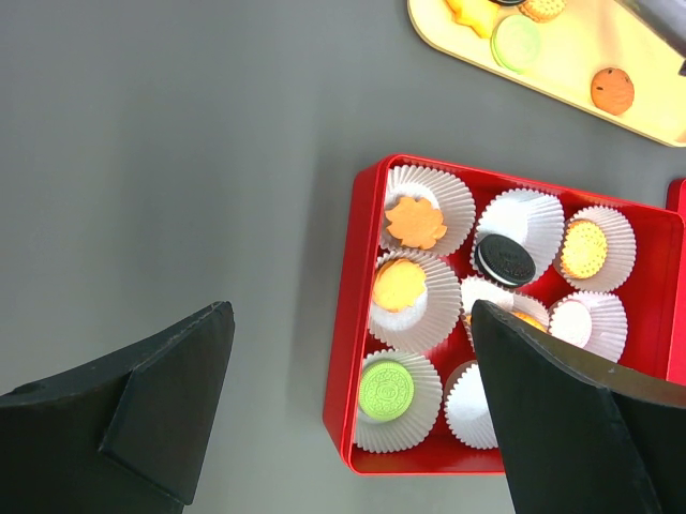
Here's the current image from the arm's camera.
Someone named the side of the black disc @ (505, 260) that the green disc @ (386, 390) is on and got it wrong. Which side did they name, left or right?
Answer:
right
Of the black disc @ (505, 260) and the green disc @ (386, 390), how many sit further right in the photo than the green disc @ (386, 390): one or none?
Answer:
one
